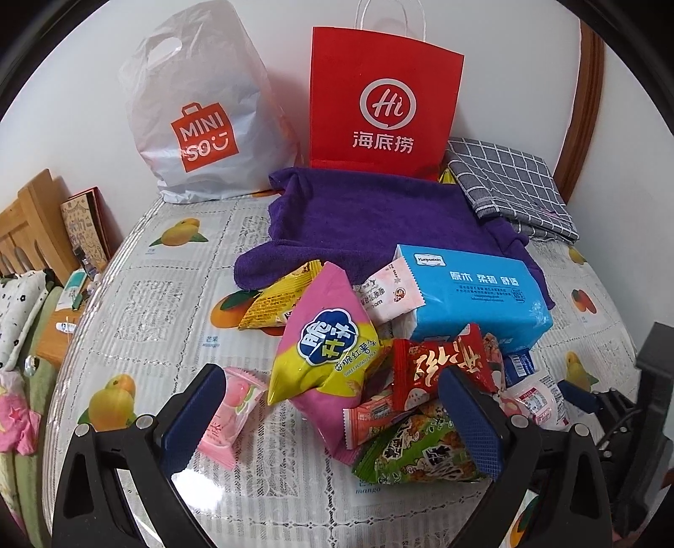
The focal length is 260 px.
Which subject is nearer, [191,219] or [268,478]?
[268,478]

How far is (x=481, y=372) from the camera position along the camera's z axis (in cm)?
14.0

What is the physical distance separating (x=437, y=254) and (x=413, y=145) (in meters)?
0.237

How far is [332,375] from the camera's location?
0.140 m

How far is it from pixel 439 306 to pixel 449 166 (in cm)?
33.9

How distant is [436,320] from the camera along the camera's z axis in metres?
0.171

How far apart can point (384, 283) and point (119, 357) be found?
0.835 ft

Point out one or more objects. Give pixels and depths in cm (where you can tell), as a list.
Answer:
- fruit-print tablecloth (169, 312): 21.9 cm
- purple towel (371, 215): 34.3 cm
- blue tissue pack (472, 295): 18.2 cm
- white Miniso bag (202, 122): 26.4 cm
- wooden headboard (30, 228)
- red packet (439, 364)

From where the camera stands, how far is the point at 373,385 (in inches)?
6.64

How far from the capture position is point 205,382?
0.087 metres

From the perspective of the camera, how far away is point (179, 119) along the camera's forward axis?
0.252 meters

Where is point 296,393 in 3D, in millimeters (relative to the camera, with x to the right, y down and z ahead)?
(-21, 60, 146)

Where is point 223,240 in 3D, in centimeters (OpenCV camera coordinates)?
(-13.4, -6.4, 29.4)

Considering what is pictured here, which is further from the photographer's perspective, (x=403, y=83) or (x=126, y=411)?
(x=403, y=83)

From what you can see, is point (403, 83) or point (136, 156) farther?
point (136, 156)

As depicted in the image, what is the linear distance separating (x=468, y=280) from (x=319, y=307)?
12.5cm

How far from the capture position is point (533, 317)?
0.570ft

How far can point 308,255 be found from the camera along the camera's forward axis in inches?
9.29
